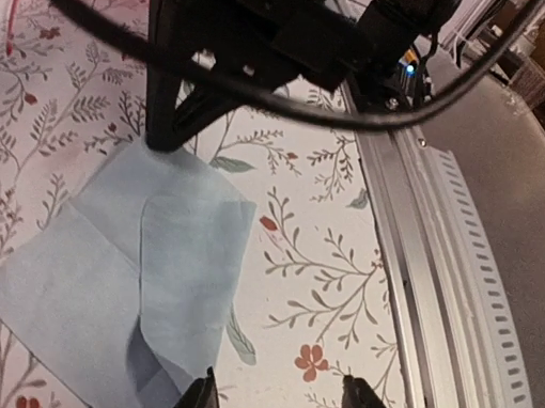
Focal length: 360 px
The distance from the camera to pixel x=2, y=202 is 0.148 meters.
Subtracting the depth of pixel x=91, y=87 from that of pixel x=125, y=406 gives -0.087 meters.
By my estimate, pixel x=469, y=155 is 0.359 meters from the camera.
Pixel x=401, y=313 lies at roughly 0.204 meters from the camera.
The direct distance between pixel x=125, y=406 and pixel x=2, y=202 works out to 0.114 meters.
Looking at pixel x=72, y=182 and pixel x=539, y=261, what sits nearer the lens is pixel x=72, y=182.
